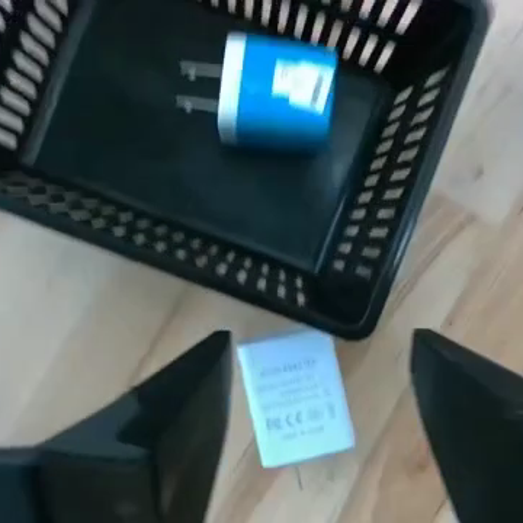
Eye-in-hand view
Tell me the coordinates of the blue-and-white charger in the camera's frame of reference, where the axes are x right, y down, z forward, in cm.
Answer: (-0.2, -5.8, 15.6)
